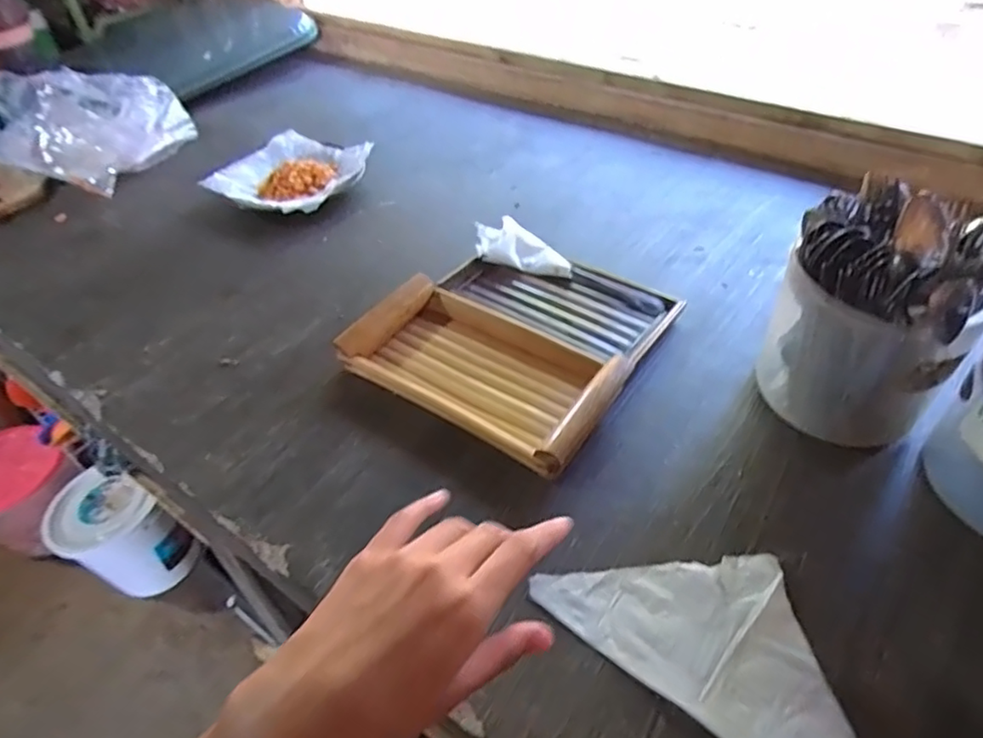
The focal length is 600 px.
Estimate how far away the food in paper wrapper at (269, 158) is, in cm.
82.3
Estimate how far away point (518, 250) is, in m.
0.657
